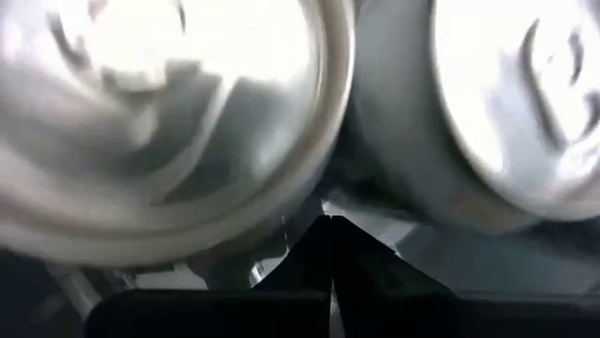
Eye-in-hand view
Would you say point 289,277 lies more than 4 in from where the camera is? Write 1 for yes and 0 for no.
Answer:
0
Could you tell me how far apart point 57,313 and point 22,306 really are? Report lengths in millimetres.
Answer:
Roughly 14 mm.
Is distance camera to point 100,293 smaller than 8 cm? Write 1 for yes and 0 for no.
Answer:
0
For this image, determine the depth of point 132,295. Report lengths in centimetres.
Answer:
Roughly 3.4 cm.
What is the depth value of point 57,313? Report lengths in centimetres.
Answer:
Roughly 14.3 cm.
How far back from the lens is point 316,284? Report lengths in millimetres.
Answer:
Roughly 60 mm.
